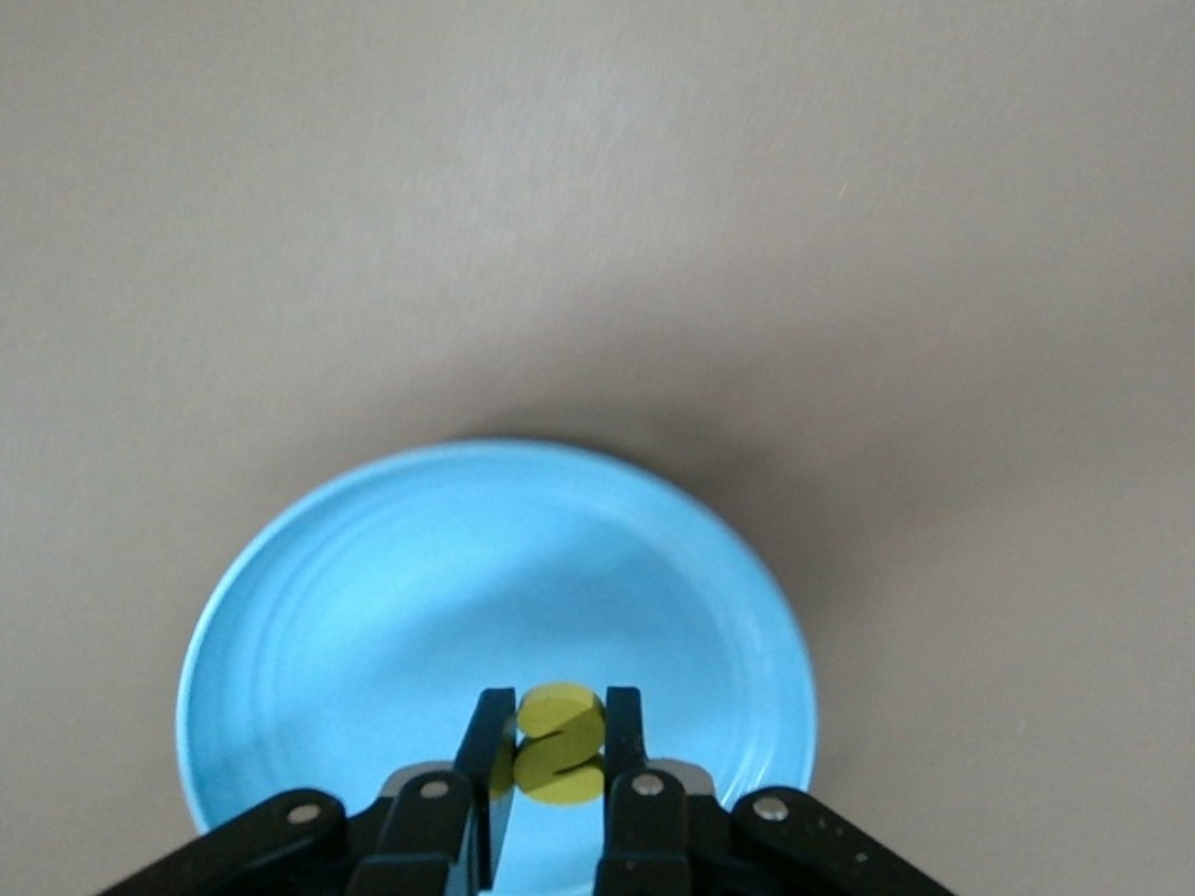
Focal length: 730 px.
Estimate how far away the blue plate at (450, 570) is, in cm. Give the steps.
Real span: about 17.8 cm
Edges: (191, 643), (788, 611)
Apparent span = sqrt((788 - 191)^2 + (643 - 611)^2) = 598 px
Depth = focal length * real span / apparent span = 730 * 17.8 / 598 = 21.7 cm
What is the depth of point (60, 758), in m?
0.247
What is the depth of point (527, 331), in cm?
22.2
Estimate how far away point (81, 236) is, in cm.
21.0
